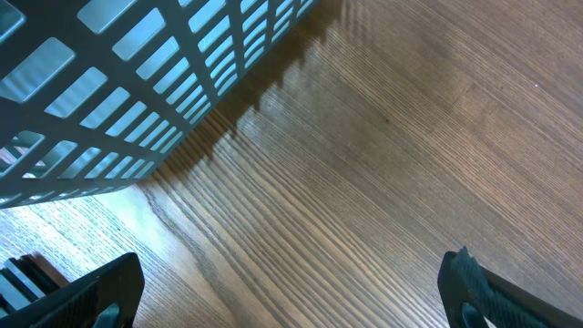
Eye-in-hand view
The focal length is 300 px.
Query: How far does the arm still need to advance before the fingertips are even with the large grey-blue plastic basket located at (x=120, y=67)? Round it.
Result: 7 centimeters
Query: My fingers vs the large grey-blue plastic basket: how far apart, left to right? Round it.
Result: Left: 8 centimeters
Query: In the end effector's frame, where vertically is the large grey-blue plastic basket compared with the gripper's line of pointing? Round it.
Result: Up: 5 centimeters
